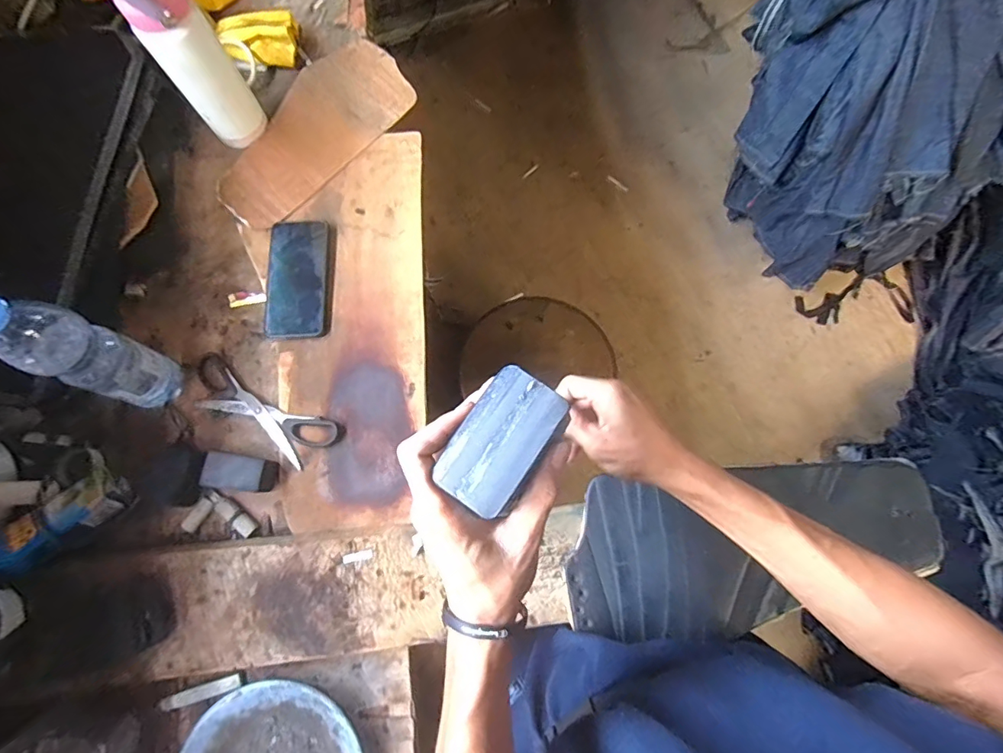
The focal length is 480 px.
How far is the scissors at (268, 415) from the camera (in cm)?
59.6
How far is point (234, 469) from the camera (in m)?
0.55
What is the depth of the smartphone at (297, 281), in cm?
64.0
